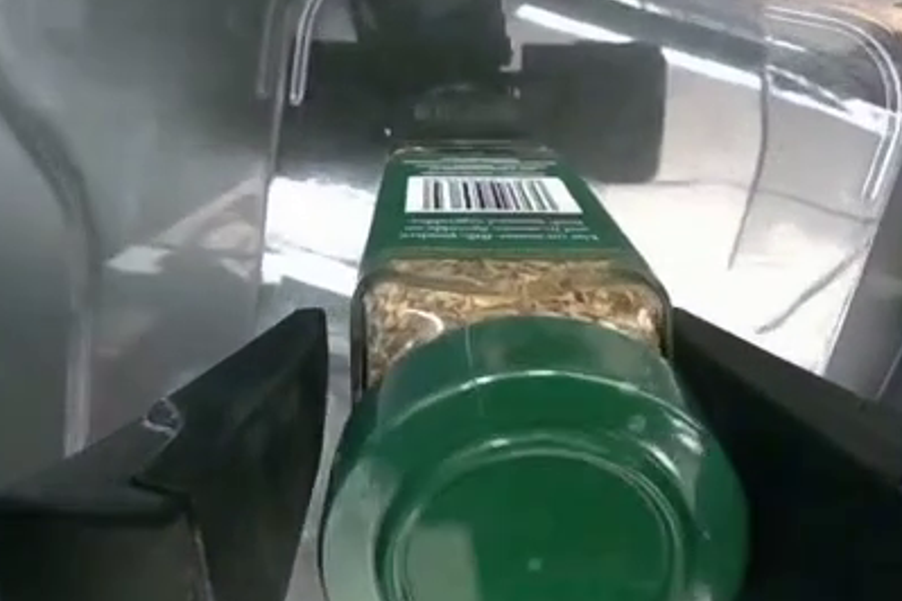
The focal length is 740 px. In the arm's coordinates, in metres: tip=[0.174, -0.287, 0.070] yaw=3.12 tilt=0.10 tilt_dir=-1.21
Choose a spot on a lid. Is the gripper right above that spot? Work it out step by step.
Lid: at (539, 498)
Where the gripper would land: (506, 345)
Gap right in the picture ≈ 0.002 m
Gap up in the picture ≈ 0.001 m
Picture right, in the arm's axes = (cos(yaw), sin(yaw)) = (cos(3.12), sin(3.12)) = (-1.000, 0.022)
Picture up, in the arm's axes = (-sin(yaw), cos(yaw)) = (-0.022, -1.000)
Move = gap right × picture right + gap up × picture up = 0.002 × (-1.000, 0.022) + 0.001 × (-0.022, -1.000) = (-0.002, -0.001) m
Target = tip + move = (0.174, -0.287) + (-0.002, -0.001) = (0.172, -0.288) m
Distance to move = √((-0.002)² + (-0.001)²) = 0.002 m
Lined up (within 0.02 m)? 0.002 < 0.02, so yes
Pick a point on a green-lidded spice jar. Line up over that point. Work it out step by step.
Green-lidded spice jar: at (507, 362)
Where the gripper would land: (506, 345)
Gap right in the picture ≈ -0.001 m
Gap up in the picture ≈ 0.012 m (as if seen from straight overhead; perspective puts the point's pixel below the landing spot)
Picture right, in the arm's axes = (cos(yaw), sin(yaw)) = (cos(3.12), sin(3.12)) = (-1.000, 0.022)
Picture up, in the arm's axes = (-sin(yaw), cos(yaw)) = (-0.022, -1.000)
Move = gap right × picture right + gap up × picture up = -0.001 × (-1.000, 0.022) + 0.012 × (-0.022, -1.000) = (0.001, -0.012) m
Target = tip + move = (0.174, -0.287) + (0.001, -0.012) = (0.175, -0.299) m
Distance to move = √(0.001² + (-0.012)²) = 0.012 m
Lined up to begin with (within 0.02 m)? 0.012 < 0.02, so yes
